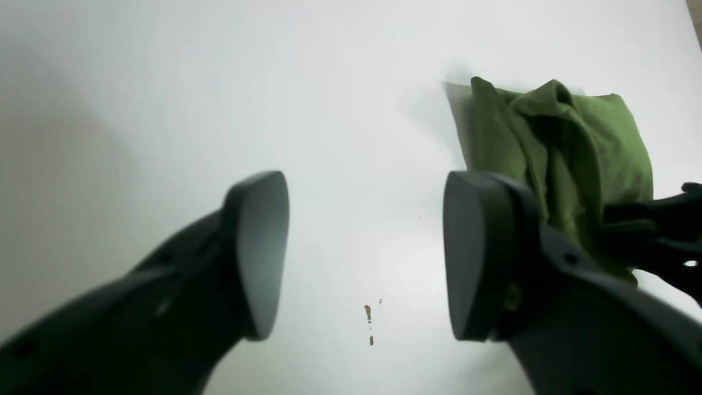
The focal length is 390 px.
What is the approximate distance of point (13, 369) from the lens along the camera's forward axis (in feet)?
0.17

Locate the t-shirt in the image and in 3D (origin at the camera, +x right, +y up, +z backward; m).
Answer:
(579, 138), at (0.199, 0.052, -0.333)

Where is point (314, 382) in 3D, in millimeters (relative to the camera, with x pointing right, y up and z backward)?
(-19, -98, -204)

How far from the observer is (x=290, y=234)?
0.22 meters

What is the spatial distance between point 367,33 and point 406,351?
218 mm

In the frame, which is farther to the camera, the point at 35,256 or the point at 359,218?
the point at 359,218

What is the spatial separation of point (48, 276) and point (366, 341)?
0.15 metres

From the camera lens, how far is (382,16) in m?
0.30

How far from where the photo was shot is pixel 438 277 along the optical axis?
0.26 m

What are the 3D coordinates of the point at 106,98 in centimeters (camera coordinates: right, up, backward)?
(-11.4, 4.6, -19.5)

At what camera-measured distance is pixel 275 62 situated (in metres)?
0.24

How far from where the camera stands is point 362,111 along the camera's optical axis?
266mm

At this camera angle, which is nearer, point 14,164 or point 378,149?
point 14,164

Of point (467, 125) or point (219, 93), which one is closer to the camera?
point (219, 93)

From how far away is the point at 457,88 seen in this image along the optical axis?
1.044 feet

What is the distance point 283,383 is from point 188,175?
0.376 feet

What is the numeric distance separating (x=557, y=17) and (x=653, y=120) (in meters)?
0.20

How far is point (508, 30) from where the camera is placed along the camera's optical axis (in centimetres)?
37.4
